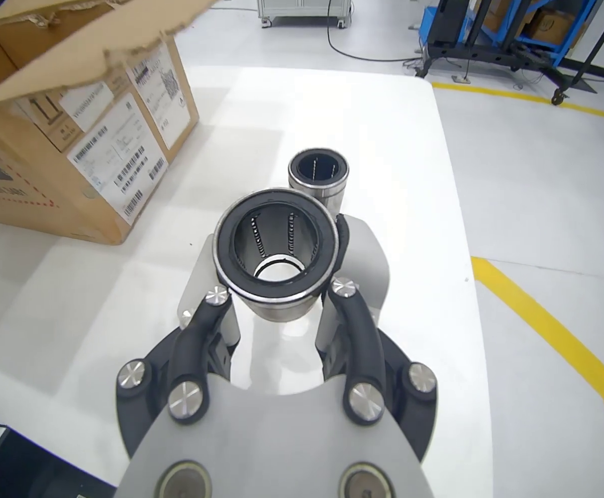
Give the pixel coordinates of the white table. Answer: x=376, y=130
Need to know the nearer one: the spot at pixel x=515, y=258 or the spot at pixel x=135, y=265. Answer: The spot at pixel x=135, y=265 is the nearer one.
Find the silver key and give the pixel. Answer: I can't spot any silver key.
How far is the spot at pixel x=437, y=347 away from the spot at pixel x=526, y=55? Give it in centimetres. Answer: approx 243.8 centimetres
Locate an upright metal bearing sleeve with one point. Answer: x=275, y=240
